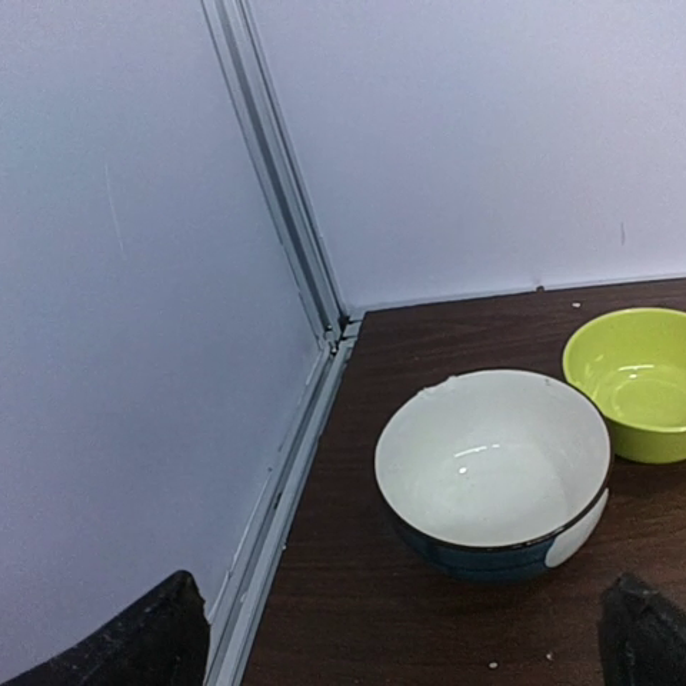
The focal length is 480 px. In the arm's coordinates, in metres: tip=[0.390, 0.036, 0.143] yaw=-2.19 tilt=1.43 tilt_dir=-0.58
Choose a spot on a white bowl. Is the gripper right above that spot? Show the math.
White bowl: at (495, 458)
Where the gripper would land: below the image
Offset right in the image ≈ 0.030 m
Offset up in the image ≈ 0.139 m
Image right, in the arm's axes = (cos(yaw), sin(yaw)) = (cos(-2.19), sin(-2.19)) = (-0.580, -0.814)
Image up, in the arm's axes = (-sin(yaw), cos(yaw)) = (0.814, -0.580)
Move = offset right × image right + offset up × image up = 0.030 × (-0.580, -0.814) + 0.139 × (0.814, -0.580) = (0.096, -0.105) m
Goal = tip + move = (0.390, 0.036) + (0.096, -0.105) = (0.486, -0.069) m
Length of the move = √(0.096² + (-0.105)²) = 0.142 m
Lined up (within 0.02 m)? 0.142 ≥ 0.02, so no
